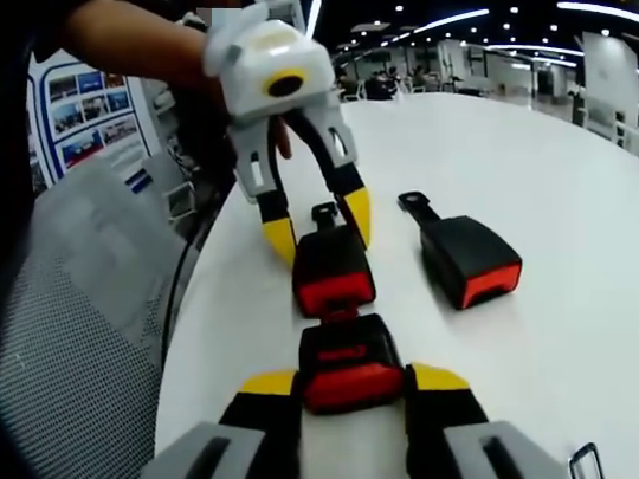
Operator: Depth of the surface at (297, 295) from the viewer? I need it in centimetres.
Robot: 15.2
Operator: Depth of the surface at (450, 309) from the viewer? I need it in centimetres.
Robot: 13.7
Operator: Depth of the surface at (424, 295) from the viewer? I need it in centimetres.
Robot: 15.2
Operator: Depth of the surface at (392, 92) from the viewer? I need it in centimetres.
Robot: 114.0
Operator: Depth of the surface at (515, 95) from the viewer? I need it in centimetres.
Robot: 342.3
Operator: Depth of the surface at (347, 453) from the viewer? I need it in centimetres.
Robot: 8.6
